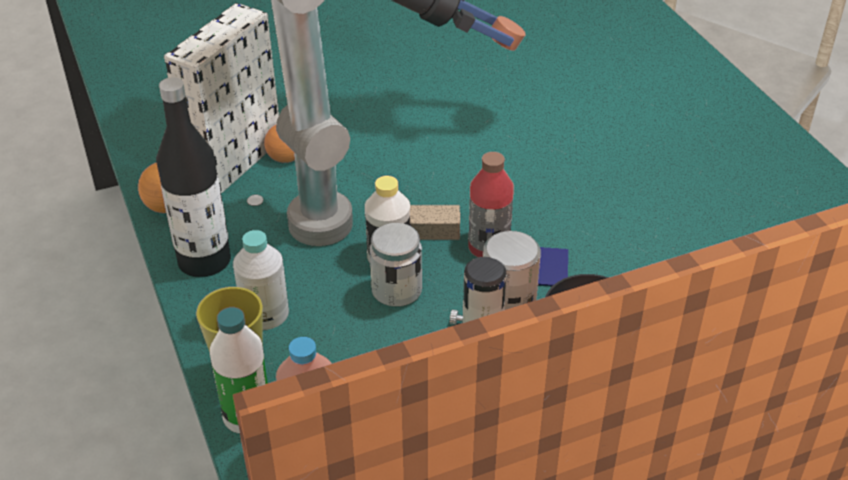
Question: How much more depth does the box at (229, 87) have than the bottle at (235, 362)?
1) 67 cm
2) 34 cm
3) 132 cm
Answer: 2

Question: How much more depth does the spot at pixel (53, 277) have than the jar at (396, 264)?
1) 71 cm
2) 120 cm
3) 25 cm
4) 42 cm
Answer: 2

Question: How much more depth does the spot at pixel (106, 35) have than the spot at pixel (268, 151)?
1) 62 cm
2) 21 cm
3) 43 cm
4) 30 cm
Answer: 4

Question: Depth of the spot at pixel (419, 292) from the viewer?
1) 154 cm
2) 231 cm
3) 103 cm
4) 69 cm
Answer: 1

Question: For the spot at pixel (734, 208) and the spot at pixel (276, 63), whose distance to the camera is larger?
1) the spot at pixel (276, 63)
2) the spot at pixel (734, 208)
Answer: 1

